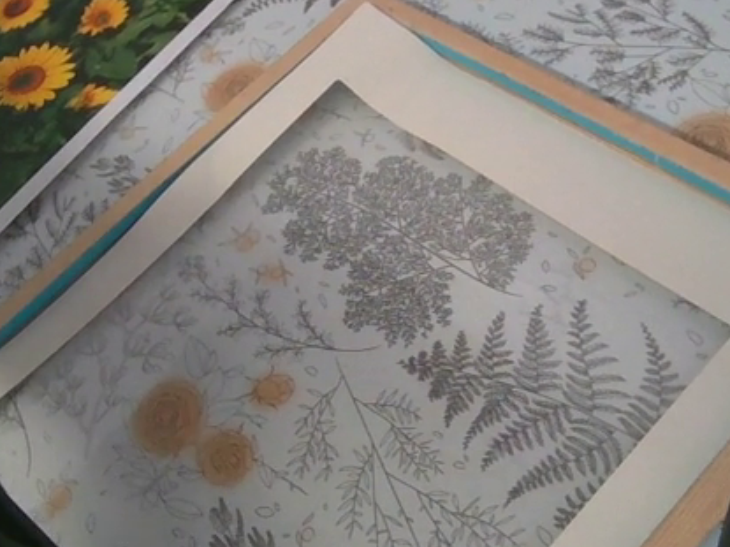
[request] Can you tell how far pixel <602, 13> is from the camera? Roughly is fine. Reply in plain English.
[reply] Roughly 446 mm.
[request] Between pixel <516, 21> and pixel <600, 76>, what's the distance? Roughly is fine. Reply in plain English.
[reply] That's roughly 68 mm.
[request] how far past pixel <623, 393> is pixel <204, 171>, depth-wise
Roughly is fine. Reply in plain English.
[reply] 110 mm, approximately.
